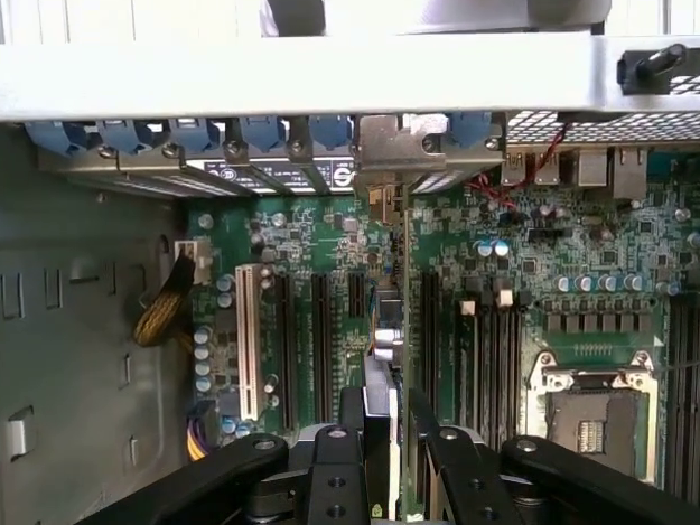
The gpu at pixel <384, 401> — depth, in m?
0.131 metres
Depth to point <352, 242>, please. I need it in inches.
9.8 inches
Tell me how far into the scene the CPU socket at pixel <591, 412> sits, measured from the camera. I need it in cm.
25.2 centimetres
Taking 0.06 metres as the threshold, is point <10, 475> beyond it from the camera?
yes
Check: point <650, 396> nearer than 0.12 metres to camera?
no
